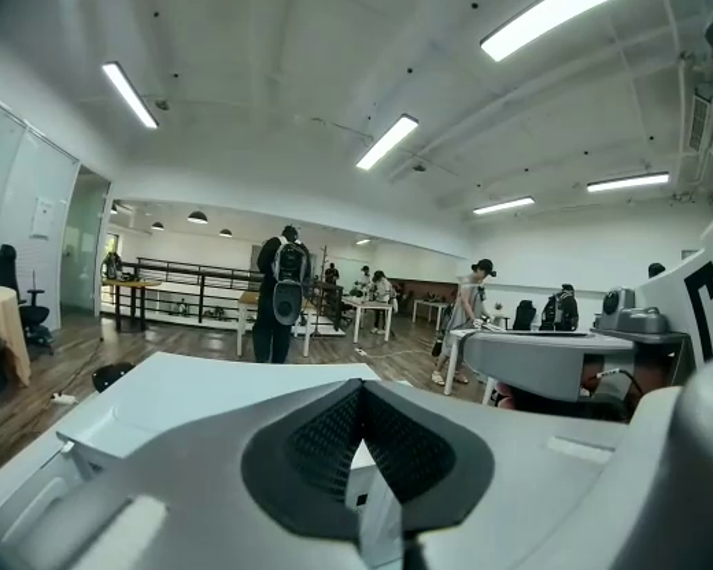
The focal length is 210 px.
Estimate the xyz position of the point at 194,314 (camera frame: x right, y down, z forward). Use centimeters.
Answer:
(-298.9, 56.0, 325.6)

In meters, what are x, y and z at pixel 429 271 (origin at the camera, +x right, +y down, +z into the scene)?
(2.127, -0.374, 5.780)

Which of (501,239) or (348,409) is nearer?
(348,409)

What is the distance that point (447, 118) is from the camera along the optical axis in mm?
2252

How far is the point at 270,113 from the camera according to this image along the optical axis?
8.283 ft

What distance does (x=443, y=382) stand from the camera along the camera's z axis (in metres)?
2.311

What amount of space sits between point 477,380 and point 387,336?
76.64 inches

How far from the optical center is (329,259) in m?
5.028

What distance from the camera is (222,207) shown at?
3.107m

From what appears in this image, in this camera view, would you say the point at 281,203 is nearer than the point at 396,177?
Yes

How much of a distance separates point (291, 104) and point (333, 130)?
0.798m

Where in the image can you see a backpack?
(288, 293)

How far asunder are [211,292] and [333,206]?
2886 mm

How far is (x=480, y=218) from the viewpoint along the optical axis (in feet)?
16.412

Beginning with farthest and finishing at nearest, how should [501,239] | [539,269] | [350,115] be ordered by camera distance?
[501,239] → [539,269] → [350,115]

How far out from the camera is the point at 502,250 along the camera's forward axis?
4.566 m

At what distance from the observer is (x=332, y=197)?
12.562 feet

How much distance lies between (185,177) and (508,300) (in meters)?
7.239

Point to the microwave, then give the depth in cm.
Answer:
[198,393], 23.2 cm
